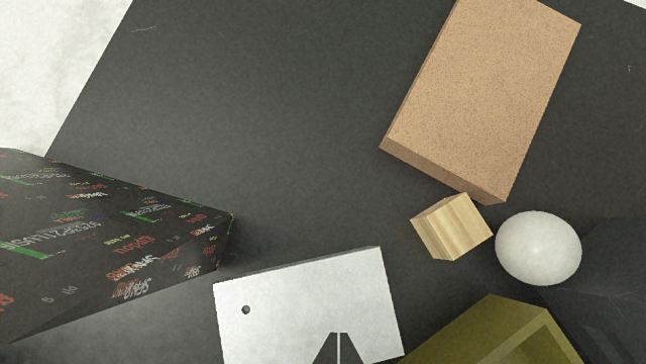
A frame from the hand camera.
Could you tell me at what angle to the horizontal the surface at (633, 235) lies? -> Approx. 90°
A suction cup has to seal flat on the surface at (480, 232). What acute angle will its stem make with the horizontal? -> Approx. 90°
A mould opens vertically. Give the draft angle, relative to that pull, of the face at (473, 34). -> Approx. 90°
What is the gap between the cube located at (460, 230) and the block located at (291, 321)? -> Approx. 3.3 cm
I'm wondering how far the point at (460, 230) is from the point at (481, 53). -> Approx. 12.0 cm
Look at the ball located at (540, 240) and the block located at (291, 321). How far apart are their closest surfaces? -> Approx. 7.4 cm
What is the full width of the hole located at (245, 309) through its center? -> Approx. 0.5 cm
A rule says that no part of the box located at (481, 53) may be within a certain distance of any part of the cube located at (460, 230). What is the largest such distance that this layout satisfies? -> Approx. 0.9 cm
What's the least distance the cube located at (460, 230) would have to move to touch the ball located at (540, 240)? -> Approx. 0.9 cm
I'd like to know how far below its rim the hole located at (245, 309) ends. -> Approx. 0.8 cm
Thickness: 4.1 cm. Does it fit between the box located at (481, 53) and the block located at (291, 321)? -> Yes
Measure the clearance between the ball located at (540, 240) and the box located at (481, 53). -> Approx. 1.1 cm
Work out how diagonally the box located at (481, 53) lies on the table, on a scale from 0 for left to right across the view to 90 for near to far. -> Approx. 61°
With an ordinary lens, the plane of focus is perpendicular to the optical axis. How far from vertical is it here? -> Approx. 79°
